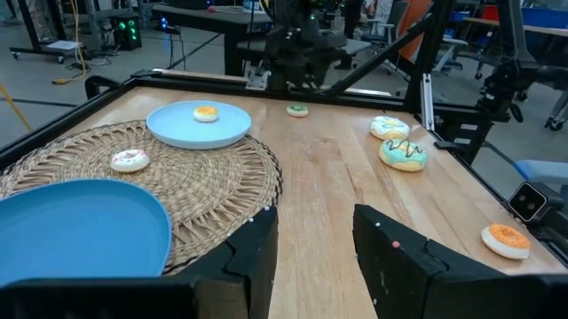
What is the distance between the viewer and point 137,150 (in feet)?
1.500

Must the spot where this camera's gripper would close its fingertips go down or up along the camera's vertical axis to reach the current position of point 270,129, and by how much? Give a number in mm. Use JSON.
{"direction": "up", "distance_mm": 85}

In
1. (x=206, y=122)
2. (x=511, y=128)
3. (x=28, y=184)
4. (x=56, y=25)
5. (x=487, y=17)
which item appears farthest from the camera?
(x=487, y=17)

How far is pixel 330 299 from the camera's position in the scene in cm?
27.2

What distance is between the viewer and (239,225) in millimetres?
336

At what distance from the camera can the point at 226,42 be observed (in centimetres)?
105.8

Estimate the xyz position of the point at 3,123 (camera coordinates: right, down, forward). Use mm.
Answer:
(-2024, -279, 2041)

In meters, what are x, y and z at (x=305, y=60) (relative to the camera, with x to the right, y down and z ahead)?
(0.040, -0.209, 0.587)

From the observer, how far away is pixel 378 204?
40.7 cm

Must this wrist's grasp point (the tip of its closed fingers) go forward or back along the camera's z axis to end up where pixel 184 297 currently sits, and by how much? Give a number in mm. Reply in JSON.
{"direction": "back", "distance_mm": 74}

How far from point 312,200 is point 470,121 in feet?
1.997

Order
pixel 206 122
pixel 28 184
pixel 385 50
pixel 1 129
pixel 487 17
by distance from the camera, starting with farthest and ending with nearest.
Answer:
pixel 487 17 > pixel 1 129 > pixel 385 50 > pixel 206 122 > pixel 28 184

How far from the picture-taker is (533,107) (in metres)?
3.709

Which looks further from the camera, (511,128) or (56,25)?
(56,25)

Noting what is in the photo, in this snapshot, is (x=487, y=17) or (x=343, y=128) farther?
(x=487, y=17)

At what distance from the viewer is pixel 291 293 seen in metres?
0.274

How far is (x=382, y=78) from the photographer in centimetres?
361.1

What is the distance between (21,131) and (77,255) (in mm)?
2377

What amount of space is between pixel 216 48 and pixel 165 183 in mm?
4349

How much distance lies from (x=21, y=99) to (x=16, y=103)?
0.252ft

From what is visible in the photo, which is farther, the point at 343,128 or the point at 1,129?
the point at 1,129

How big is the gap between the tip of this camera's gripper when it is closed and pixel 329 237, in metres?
0.247

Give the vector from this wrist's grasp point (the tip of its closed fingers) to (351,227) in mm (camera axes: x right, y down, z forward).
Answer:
(71, 63, 252)

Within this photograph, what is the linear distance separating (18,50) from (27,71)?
620 mm

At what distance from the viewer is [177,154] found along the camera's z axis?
1.494ft

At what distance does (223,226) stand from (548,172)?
0.490 metres

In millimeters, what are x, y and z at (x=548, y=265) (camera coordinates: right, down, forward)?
(312, 123, 339)
